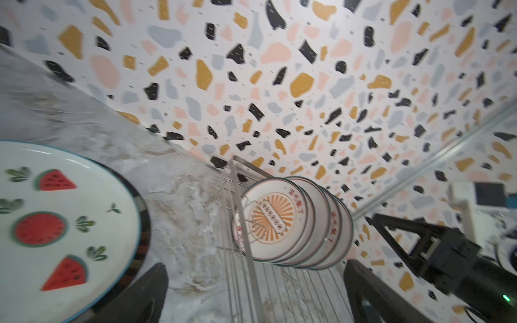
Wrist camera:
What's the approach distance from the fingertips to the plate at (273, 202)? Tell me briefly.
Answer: 27.7 centimeters or so.
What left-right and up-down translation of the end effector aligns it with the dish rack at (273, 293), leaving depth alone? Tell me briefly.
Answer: Adjust 4.0 centimeters right and 32.1 centimeters down.
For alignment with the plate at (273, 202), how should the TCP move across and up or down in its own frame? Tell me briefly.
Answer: Go 4.2 centimeters right and 16.7 centimeters down.
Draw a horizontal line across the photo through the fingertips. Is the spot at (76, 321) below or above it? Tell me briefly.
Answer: The spot at (76, 321) appears below the fingertips in the photo.
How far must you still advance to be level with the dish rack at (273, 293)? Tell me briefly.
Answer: 17.7 centimeters in the pointing direction.
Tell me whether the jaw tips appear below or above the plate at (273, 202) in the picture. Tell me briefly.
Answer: The jaw tips appear below the plate at (273, 202) in the picture.
